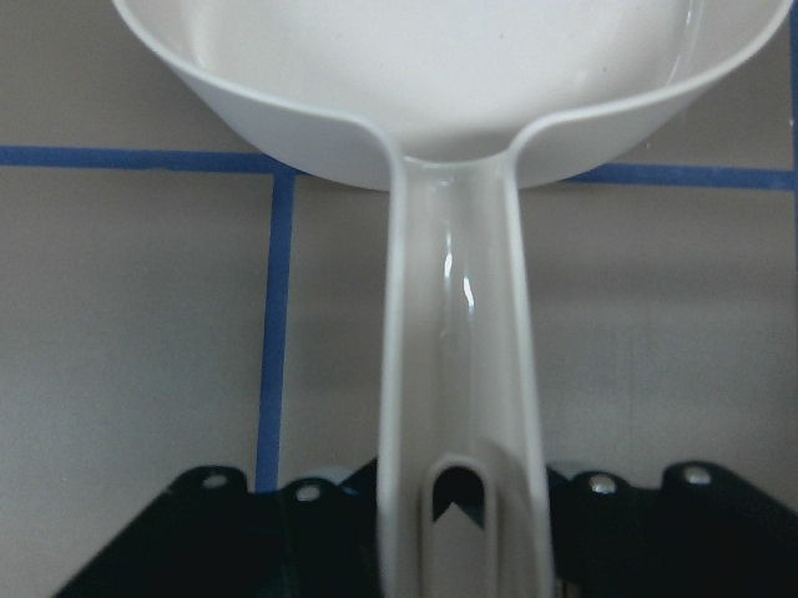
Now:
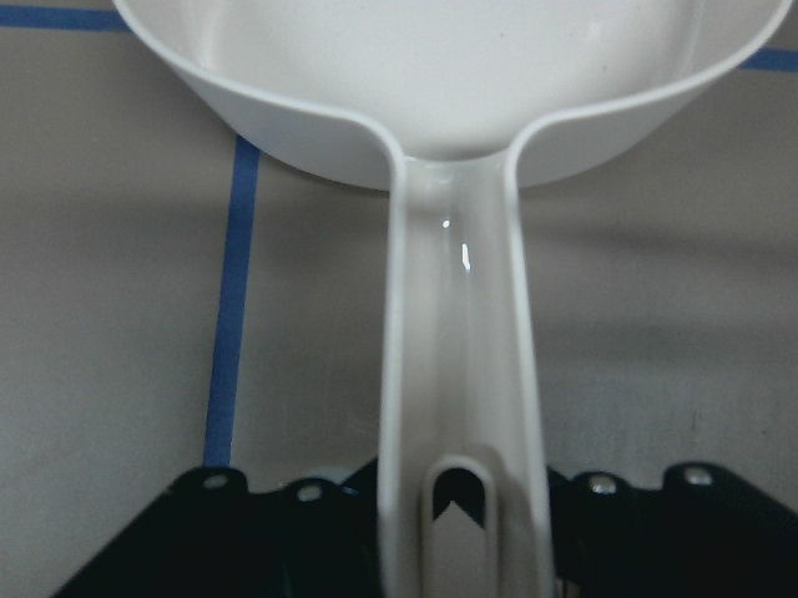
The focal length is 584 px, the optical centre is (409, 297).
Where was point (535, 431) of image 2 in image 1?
moved
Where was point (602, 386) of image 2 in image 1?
hidden
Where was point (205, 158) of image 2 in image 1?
[241, 282]
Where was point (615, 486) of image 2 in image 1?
on the gripper
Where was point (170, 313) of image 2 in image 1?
[216, 420]
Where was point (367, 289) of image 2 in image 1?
hidden
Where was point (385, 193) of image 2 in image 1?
hidden
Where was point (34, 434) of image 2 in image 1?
[106, 523]
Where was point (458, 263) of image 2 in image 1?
moved
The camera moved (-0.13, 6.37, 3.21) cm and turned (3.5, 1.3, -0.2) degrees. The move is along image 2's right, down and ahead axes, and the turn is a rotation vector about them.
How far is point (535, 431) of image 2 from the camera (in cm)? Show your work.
Match in image 1: it moved, so can't triangulate
Estimated depth ~ 11.7 cm
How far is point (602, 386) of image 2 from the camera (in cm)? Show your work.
Match in image 1: hidden, so can't triangulate
Estimated depth ~ 21.8 cm
